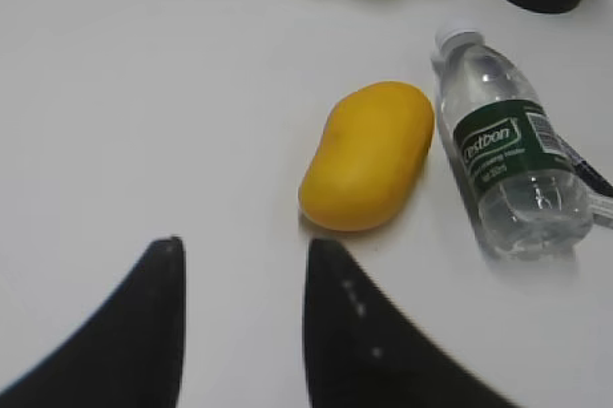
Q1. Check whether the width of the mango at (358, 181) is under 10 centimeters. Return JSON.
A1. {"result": true}

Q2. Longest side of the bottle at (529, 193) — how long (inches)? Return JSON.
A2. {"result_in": 6.8}

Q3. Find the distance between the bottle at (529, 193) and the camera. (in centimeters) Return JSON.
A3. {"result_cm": 37.0}

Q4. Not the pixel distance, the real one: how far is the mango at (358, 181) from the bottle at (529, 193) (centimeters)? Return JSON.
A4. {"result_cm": 9.5}

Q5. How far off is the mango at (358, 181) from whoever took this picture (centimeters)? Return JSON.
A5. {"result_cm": 37.5}

